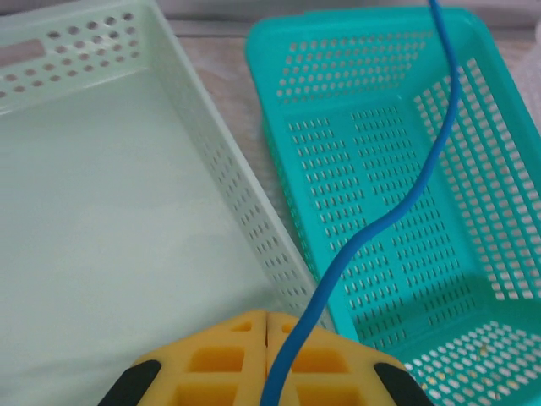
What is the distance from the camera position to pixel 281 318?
85 millimetres

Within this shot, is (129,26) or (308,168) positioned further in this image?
(308,168)

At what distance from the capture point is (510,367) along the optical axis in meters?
0.281

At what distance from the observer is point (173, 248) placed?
305 mm

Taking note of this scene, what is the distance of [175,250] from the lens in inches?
12.01

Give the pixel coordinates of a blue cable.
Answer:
(397, 211)

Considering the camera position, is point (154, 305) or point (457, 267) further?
point (457, 267)

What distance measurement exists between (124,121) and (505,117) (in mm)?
376

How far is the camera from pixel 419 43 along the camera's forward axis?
1.134 ft

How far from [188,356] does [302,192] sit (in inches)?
7.07

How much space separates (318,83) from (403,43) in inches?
3.72

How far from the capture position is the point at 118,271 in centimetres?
28.9

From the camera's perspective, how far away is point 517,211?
332 mm

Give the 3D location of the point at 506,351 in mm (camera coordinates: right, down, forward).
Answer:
(223, 134, 303)

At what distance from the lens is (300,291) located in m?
0.263

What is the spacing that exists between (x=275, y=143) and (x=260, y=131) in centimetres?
12.0

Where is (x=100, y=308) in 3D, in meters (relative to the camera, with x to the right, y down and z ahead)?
(-0.139, 0.086, 0.278)

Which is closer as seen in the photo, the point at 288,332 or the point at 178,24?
the point at 288,332
